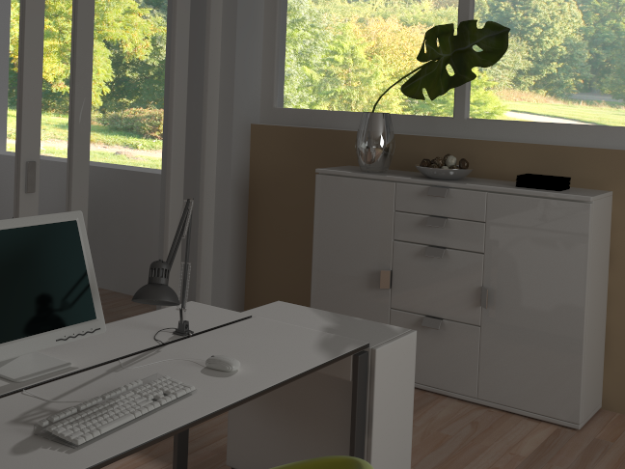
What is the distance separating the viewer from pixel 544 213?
13.4ft

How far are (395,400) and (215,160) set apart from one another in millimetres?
2691

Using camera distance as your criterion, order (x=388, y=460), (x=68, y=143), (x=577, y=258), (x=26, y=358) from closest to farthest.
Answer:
(x=26, y=358) → (x=388, y=460) → (x=577, y=258) → (x=68, y=143)

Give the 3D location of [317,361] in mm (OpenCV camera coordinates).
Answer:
(15, 388, 2718)

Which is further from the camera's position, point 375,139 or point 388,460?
point 375,139

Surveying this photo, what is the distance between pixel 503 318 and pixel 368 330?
1.34 metres

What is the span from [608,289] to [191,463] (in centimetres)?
220

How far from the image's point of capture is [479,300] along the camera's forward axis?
14.2 feet

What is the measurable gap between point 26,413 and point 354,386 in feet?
3.67

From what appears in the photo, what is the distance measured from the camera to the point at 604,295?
4.30m

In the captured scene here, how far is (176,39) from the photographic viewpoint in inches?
192

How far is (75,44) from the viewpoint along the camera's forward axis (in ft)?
14.1

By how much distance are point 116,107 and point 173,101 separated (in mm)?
440

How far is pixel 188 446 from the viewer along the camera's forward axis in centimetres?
376

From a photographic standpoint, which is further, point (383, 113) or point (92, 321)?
point (383, 113)

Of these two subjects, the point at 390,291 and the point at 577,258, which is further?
the point at 390,291

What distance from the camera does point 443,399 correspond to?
176 inches

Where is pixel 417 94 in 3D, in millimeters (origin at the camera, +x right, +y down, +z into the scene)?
(567, -757, 4548)

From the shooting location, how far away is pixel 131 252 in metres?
4.86

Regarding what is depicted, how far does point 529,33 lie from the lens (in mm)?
4496

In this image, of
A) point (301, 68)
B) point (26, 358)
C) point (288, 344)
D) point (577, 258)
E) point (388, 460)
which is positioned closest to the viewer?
point (26, 358)

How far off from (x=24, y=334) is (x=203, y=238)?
3002mm

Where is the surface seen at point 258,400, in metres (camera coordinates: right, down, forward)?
(-0.20, 0.61, 3.24)
